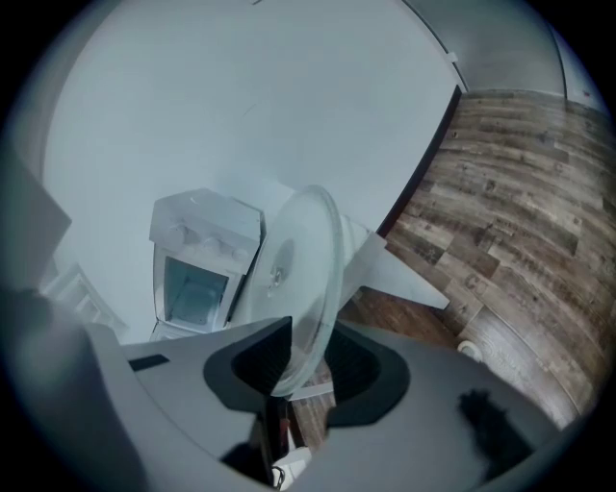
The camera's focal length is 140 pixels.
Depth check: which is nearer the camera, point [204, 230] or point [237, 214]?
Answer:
Point [204, 230]
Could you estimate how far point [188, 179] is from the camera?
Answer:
46.4 cm
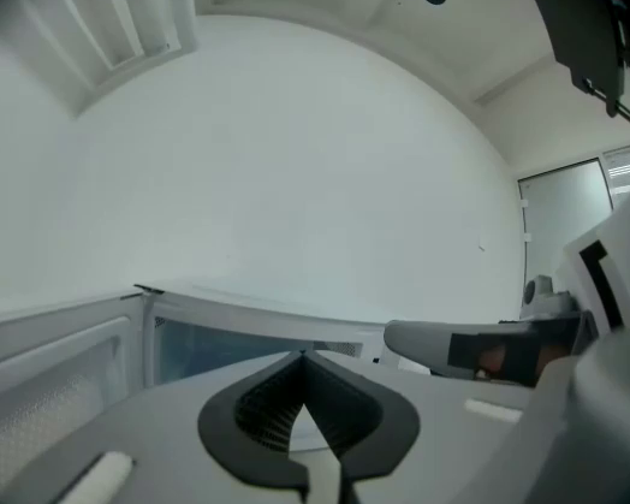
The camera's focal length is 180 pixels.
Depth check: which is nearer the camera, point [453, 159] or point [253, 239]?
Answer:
Point [253, 239]
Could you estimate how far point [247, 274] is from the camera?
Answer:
51.2 cm
